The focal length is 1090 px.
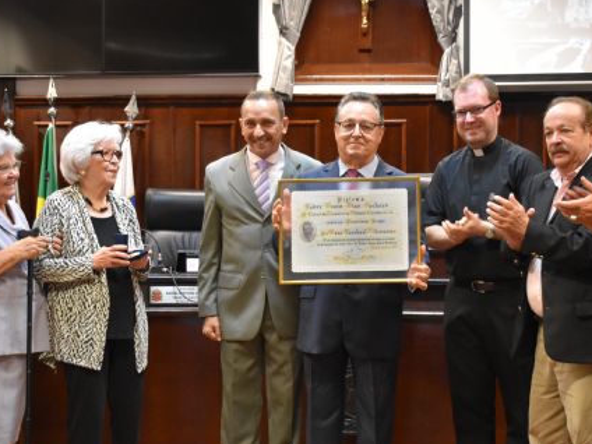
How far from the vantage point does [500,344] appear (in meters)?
3.65

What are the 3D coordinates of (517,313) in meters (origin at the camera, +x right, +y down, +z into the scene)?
(0.74, 0.31, 3.62)

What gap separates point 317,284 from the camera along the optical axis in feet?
12.0

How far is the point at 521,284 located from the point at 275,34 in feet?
17.5

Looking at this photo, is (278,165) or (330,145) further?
(330,145)

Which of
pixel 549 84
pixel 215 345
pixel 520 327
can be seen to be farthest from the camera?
pixel 549 84

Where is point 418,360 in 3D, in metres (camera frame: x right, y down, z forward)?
(0.52, 0.59, 4.58)

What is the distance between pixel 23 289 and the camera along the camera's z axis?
384cm

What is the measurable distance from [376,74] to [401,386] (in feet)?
14.1

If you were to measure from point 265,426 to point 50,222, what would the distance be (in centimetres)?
142

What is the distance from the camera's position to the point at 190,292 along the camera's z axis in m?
4.85

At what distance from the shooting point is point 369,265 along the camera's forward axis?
3.59 m

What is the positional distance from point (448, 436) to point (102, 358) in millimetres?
1573

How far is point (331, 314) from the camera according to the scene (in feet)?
12.1

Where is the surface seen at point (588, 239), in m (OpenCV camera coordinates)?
(0.84, 0.05, 3.13)

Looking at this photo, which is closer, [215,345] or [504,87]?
[215,345]

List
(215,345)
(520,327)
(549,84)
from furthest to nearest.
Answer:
(549,84), (215,345), (520,327)

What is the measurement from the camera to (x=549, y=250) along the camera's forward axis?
124 inches

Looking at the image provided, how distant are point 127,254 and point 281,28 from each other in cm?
491

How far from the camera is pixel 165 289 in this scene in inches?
191

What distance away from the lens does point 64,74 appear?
334 inches

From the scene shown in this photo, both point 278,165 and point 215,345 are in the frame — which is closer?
point 278,165

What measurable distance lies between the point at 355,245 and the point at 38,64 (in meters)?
5.56
